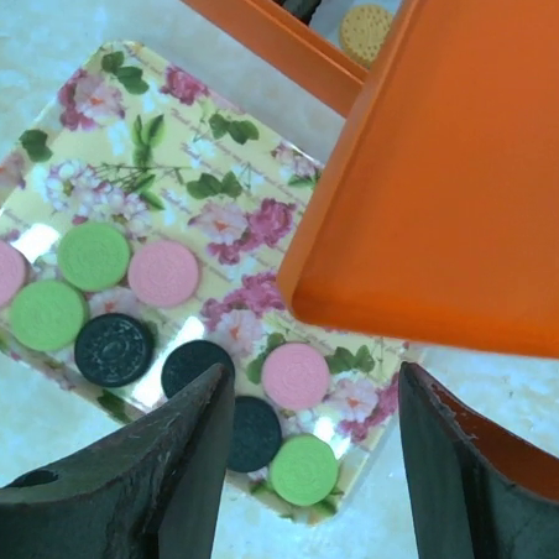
Judged from the camera's view, is the sentence 'the green cookie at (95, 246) is not on the gripper's right' false or true?
Answer:
true
If a left-to-right scan line sweeps across the photo, does it pass the gripper before or after the green cookie?
Answer:
after
